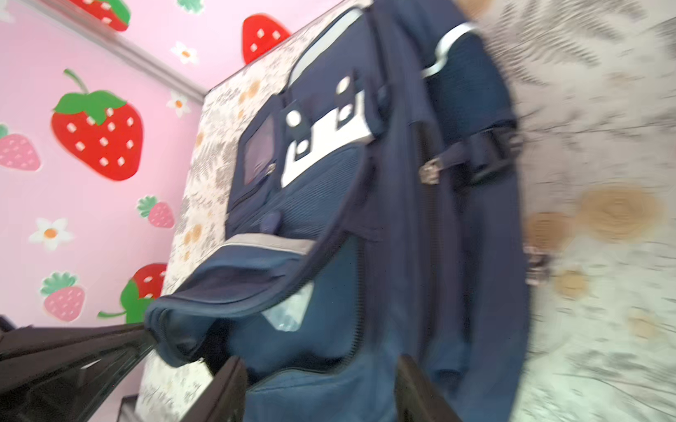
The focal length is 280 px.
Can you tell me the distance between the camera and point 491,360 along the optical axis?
0.543ft

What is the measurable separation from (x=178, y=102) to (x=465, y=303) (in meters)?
0.815

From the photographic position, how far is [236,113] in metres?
0.586

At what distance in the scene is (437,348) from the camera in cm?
16.0

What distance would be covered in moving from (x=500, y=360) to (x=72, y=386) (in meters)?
0.272

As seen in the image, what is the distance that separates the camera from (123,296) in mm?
601

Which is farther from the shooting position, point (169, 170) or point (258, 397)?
point (169, 170)

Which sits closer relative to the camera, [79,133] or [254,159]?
[254,159]

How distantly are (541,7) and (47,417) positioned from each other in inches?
18.80

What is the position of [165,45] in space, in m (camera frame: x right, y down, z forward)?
(-0.395, -0.356, 0.612)

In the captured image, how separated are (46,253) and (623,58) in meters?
0.853

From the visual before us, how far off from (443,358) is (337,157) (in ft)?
0.495

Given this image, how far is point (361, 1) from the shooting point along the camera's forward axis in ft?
1.393

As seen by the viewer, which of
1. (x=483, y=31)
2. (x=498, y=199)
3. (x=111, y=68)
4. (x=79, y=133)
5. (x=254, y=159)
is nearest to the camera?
(x=498, y=199)

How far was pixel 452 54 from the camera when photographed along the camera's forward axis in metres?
0.232

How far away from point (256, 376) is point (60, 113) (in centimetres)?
67.0

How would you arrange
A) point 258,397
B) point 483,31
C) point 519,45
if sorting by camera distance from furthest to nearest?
point 483,31, point 519,45, point 258,397

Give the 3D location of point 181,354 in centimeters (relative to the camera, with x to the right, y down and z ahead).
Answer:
(-11.9, 10.2, 20.1)

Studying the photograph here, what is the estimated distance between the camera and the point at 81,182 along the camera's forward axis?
552mm

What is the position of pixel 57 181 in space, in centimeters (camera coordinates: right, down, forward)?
(-56.7, -5.6, 52.1)

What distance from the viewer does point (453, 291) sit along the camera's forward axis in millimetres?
166

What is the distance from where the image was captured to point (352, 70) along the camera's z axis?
27.5 cm

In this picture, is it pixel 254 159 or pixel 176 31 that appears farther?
pixel 176 31
